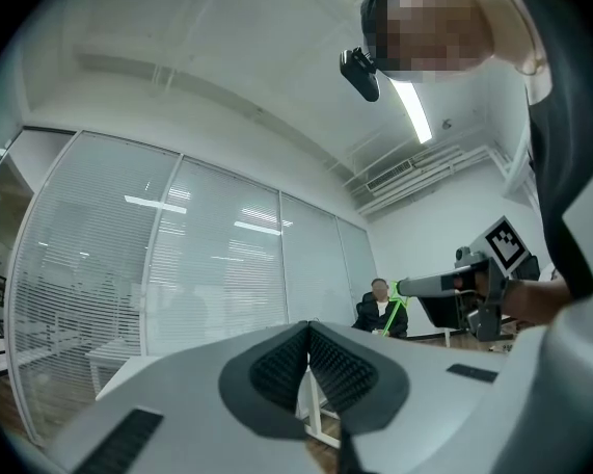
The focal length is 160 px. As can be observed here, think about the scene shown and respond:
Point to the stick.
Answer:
(393,316)

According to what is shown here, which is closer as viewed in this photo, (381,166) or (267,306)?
(267,306)

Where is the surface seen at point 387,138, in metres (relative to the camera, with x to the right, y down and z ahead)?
(1.518, -1.678, 2.162)

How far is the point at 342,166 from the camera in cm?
288.0

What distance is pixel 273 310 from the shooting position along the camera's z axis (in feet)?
4.04

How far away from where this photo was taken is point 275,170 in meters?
1.89

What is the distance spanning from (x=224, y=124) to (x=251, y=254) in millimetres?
1623

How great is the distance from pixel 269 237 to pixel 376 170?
273.4 cm

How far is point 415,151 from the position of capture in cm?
231.7

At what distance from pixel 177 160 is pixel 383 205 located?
3.22 m

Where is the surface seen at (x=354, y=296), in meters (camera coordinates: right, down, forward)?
(0.802, 0.829, 1.997)

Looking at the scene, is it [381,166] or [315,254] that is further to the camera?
[381,166]

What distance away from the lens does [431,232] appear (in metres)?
2.28

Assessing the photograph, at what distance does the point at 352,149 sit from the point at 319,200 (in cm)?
115.3

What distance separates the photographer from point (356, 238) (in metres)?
2.67

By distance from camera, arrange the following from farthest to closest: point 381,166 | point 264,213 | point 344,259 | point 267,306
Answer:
point 381,166 > point 344,259 > point 264,213 > point 267,306

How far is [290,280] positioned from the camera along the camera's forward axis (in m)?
1.44

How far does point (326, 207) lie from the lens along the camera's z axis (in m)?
2.35
